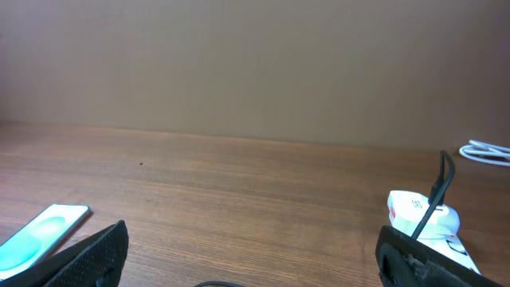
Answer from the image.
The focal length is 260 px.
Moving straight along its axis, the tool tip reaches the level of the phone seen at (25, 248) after 17 cm.
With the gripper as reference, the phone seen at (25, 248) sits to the left.
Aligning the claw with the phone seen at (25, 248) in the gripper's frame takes 29 cm to the left and 19 cm down.
